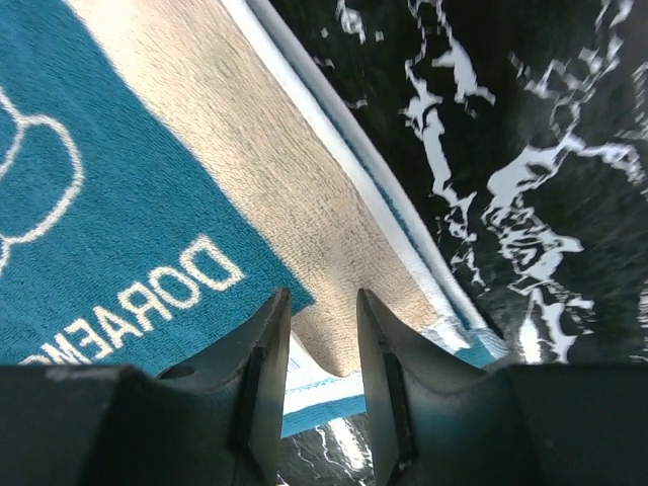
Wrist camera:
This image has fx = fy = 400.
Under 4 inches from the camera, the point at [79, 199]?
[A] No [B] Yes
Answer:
A
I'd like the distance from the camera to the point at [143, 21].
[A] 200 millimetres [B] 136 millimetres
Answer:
B
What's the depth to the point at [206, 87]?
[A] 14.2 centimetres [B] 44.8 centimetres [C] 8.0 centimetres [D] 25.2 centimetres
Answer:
A
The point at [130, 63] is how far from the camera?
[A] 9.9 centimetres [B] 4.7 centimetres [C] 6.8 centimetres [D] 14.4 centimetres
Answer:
D
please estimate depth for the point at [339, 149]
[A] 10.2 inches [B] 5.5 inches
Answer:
B
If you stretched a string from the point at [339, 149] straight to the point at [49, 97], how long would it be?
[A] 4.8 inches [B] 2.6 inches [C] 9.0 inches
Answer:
A
